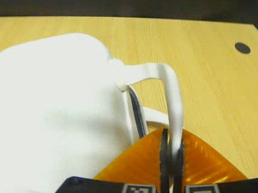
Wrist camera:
the spot at (221, 125) distance to camera (centimetres) = 37.2
the spot at (132, 5) compared to the table at (251, 102), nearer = table at (251, 102)
the spot at (198, 184)/the spot at (250, 105) closer to camera = spot at (198, 184)
Euclidean the spot at (250, 105)–the spot at (132, 5) (centimetres) = 43.1
depth of the spot at (174, 156) (centimetres) = 11.7
the spot at (204, 5) distance from lens (centimetres) = 48.6
the table at (251, 102) to the spot at (204, 5) dist (centimetres) = 34.9
camera depth of the spot at (229, 100) (centimetres) = 40.7
